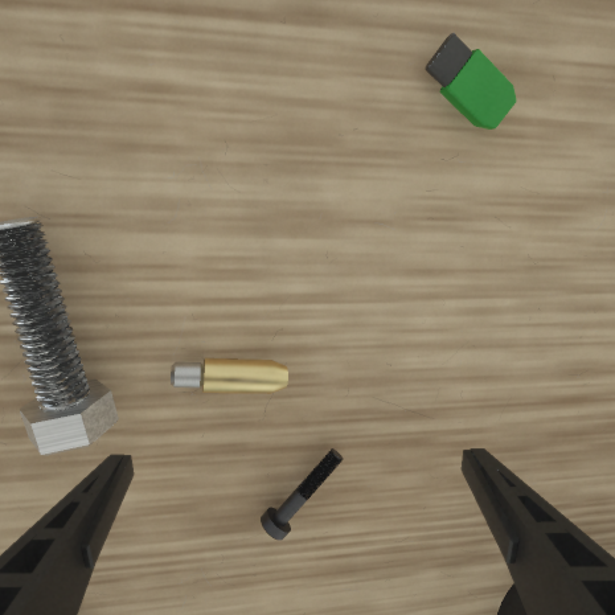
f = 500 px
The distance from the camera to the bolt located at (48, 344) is 18.0 centimetres.
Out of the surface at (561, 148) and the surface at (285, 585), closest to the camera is the surface at (561, 148).
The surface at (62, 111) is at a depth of 18.1 centimetres.
